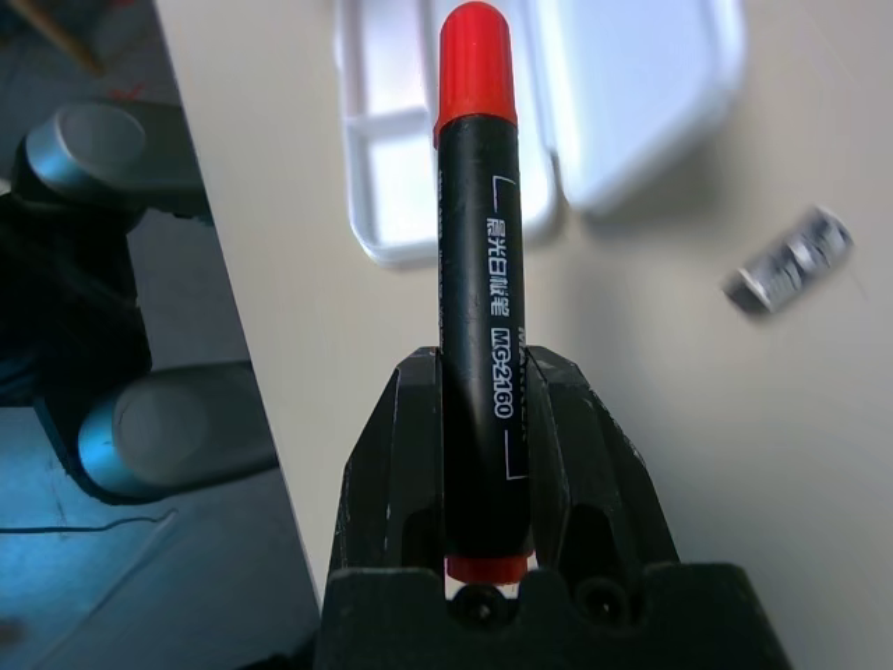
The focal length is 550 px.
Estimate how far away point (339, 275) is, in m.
0.251
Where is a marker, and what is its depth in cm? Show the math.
Location: (482, 267)
Endpoints: (440, 295), (523, 293)
Size in pixels = √((523 - 440)² + (295 - 293)²) = 83 px
Real size ≈ 1.7 cm
Distance from the camera = focal length · real size / size in pixels = 550 · 1.7 / 83 = 11.3 cm
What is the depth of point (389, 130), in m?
0.256
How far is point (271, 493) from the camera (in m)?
1.060
